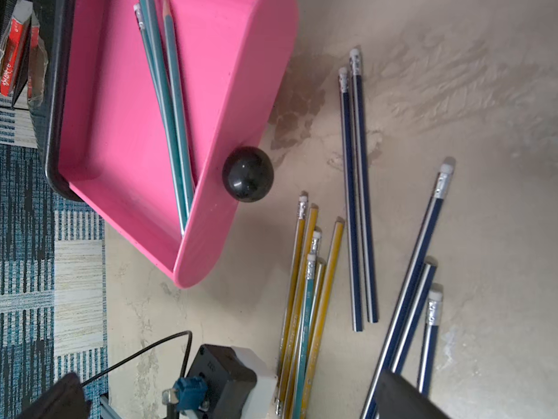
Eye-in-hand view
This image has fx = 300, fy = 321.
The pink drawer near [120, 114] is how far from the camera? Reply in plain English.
Looks like 0.253 metres.
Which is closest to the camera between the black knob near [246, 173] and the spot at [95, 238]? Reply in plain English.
Should be the black knob near [246, 173].
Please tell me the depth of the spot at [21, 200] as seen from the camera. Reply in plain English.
I'd estimate 0.629 metres.
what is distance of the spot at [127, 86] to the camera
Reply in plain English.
Roughly 0.245 metres.
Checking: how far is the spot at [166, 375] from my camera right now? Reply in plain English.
0.455 metres.
